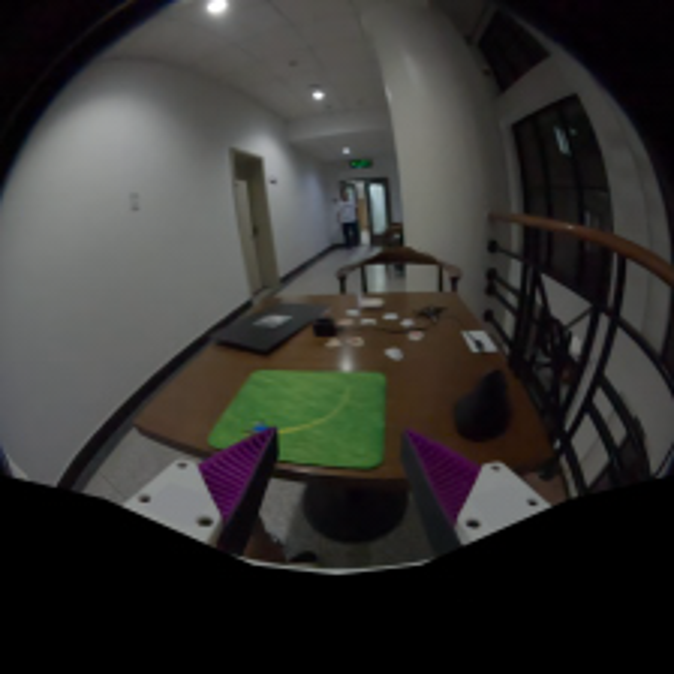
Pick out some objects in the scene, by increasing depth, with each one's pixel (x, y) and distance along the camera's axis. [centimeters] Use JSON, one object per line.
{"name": "black cone-shaped object", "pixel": [479, 416], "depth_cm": 29.3}
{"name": "green mat", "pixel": [320, 419], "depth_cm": 37.5}
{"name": "white paper piece", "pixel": [473, 338], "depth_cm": 54.7}
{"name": "small black box", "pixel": [323, 326], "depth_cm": 62.5}
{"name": "black laptop", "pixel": [260, 332], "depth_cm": 65.7}
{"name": "wooden chair", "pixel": [392, 254], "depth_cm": 146.2}

